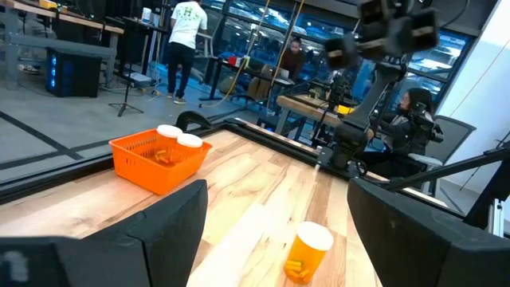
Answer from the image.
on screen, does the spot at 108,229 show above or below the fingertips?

The spot at 108,229 appears below the fingertips in the picture.

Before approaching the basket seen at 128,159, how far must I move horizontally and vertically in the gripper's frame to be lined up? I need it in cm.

The sideways and vertical offset from the gripper's axis to the basket seen at 128,159 is 20.2 cm to the left and 9.5 cm down.

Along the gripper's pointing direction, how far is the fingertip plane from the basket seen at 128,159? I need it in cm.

Something like 25.6 cm.

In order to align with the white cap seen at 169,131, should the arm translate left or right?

Left!

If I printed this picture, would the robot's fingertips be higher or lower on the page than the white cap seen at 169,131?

In the picture, the robot's fingertips appear lower than the white cap seen at 169,131.

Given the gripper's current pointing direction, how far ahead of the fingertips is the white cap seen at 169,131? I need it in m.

0.358 m or so.

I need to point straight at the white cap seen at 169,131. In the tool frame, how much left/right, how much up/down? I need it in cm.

It's 17.3 cm to the left and 8.1 cm down in the gripper's frame.

